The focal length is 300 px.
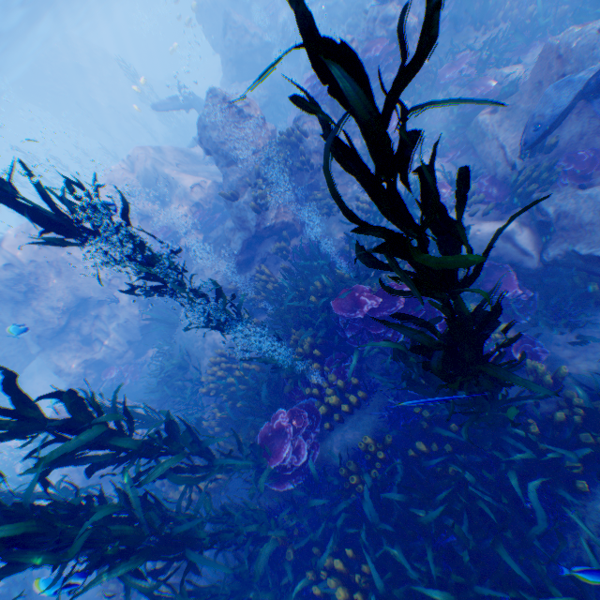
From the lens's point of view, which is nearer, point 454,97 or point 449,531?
point 449,531

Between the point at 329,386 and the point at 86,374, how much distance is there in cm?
1218

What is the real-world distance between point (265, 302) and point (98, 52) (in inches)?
2019

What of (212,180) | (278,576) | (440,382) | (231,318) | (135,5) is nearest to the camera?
(440,382)

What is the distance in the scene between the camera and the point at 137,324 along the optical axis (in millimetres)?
13031

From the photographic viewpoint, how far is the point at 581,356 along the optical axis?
18.4ft

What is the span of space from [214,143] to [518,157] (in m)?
8.29

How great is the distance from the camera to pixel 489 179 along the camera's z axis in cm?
785

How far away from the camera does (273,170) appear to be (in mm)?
9438

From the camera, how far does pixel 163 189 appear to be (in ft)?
48.2

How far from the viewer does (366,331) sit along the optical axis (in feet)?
21.8

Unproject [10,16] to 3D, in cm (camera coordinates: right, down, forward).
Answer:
(-2049, -2009, 2125)

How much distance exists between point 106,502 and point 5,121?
7057cm

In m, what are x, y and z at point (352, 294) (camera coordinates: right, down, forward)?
(1.13, -0.11, 6.50)

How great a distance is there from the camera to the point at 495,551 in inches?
163

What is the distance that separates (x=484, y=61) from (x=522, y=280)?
686 centimetres

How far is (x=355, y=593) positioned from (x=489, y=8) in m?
15.5

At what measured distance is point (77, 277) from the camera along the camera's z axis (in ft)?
41.7

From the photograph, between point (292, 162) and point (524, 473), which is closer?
point (524, 473)

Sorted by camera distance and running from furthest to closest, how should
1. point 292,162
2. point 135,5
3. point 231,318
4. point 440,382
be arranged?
point 135,5
point 292,162
point 231,318
point 440,382

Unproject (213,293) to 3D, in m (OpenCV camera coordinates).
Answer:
(-3.06, -0.22, 10.59)

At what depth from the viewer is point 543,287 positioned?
6992 mm

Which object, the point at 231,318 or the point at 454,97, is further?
the point at 454,97
